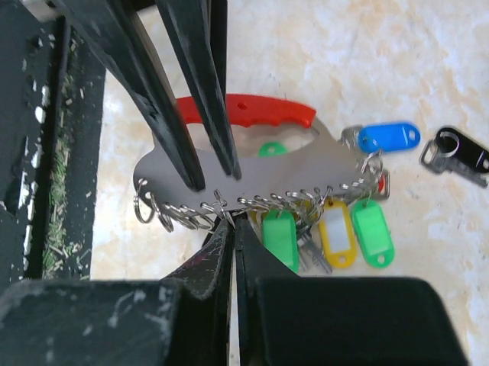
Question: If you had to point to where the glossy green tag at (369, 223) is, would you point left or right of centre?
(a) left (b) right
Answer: b

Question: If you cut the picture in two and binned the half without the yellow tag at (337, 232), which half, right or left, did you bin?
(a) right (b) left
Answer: b

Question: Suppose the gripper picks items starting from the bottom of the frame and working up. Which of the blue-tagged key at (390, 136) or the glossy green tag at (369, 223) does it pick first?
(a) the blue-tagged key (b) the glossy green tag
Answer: b

